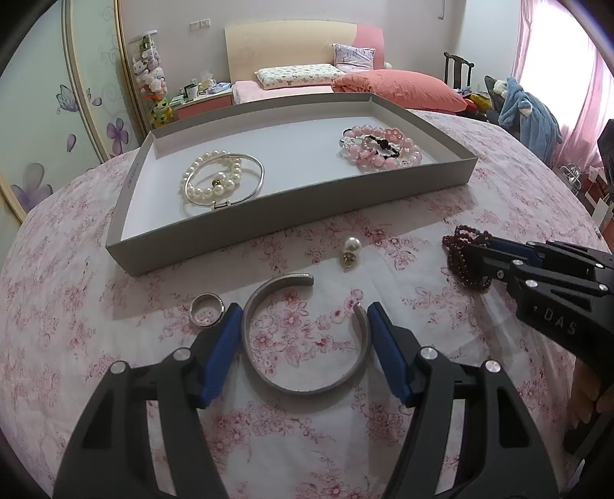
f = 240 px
Q1. What's the distance to the pearl earring located at x=351, y=250 from the camera position? A rough figure will do.
A1. approx. 144 millimetres

Q2. Is the grey tray located at x=269, y=215 in excess of 60 millimetres from the lens?
A2. yep

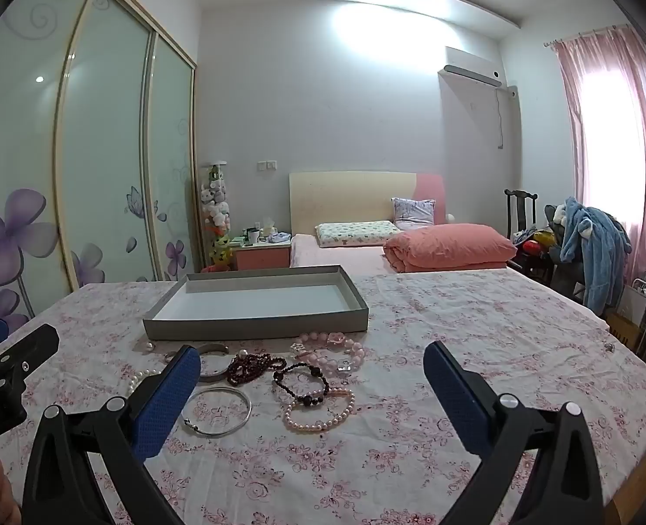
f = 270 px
Q3. What's the distance to the sliding wardrobe located at x=108, y=160 from the camera position? A rough figure will do.
A3. approx. 1008 millimetres

Q4. Is the table located at x=466, y=334 in excess of 620 millimetres from the lens?
A4. nope

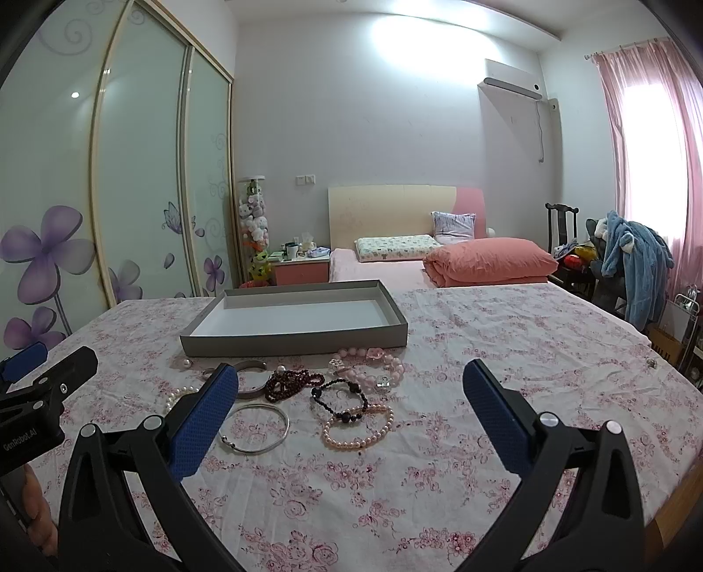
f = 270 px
Q5. What's the distance to the tray located at x=295, y=343 from the camera position? A rough figure will do.
A5. approx. 343 millimetres

Q6. Is the point at x=423, y=88 in excess of 3000 millimetres from the lens?
A6. nope

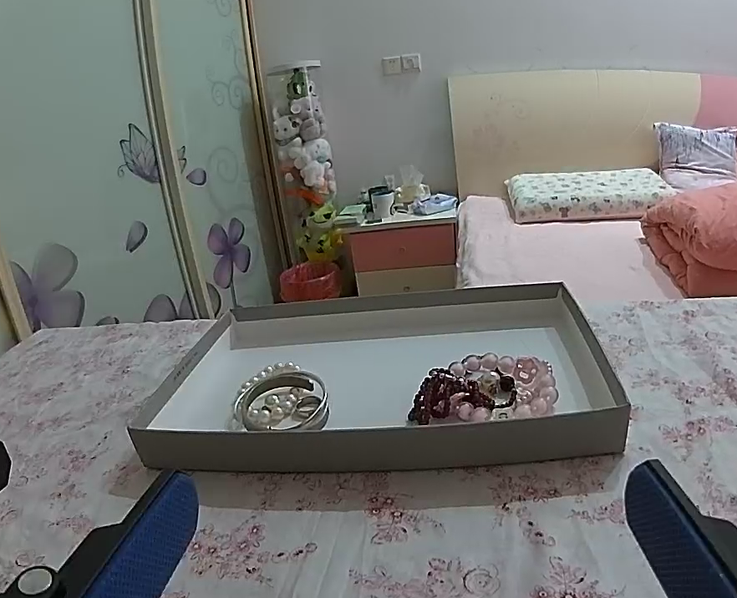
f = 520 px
Q7. What's the distance to the grey tray located at x=381, y=448 from the camera position? A rough figure will do.
A7. approx. 290 millimetres

Q8. Is the point at x=616, y=249 in excess of 3000 millimetres from the lens?
A8. nope

